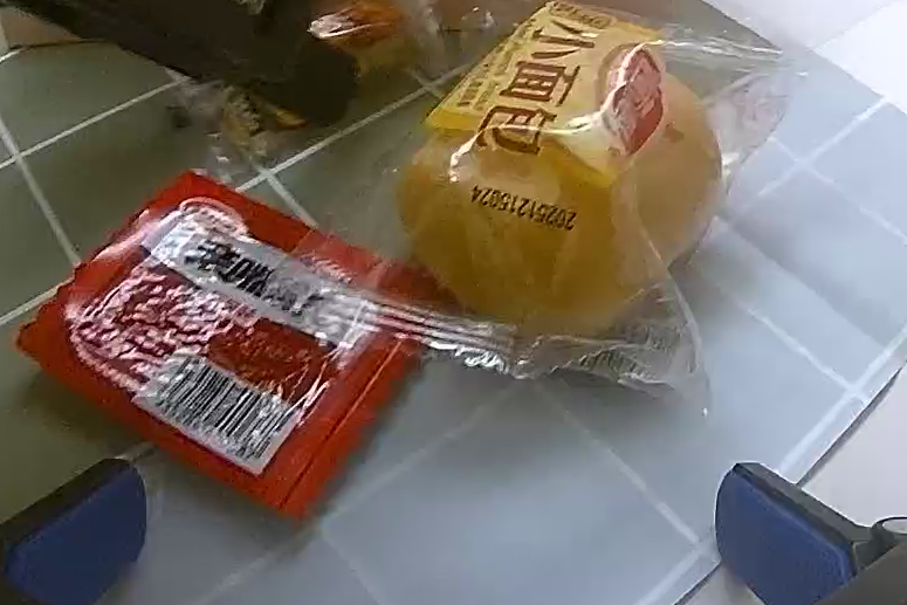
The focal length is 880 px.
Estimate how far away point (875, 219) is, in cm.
20.0
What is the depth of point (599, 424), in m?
0.165
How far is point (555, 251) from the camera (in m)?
0.155
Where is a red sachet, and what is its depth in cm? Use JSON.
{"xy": [239, 355], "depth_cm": 16.7}
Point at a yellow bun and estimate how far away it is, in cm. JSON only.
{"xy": [531, 243], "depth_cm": 15.5}
